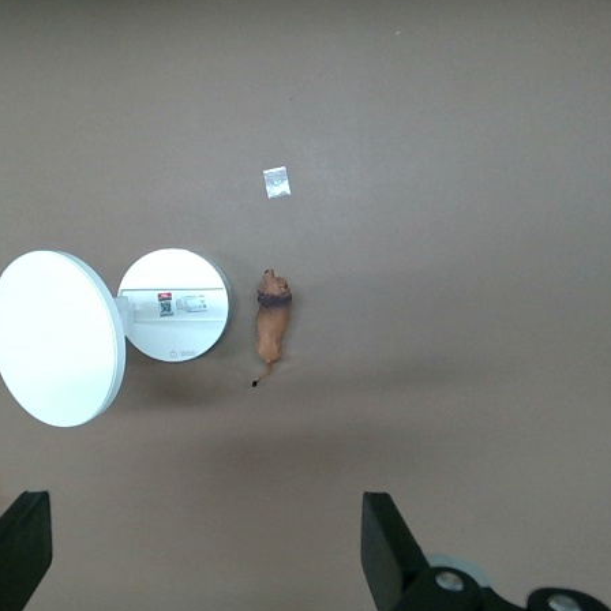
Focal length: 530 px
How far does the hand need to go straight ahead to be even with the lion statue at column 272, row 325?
about 35.2 centimetres
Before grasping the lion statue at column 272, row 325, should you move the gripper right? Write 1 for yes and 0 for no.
1
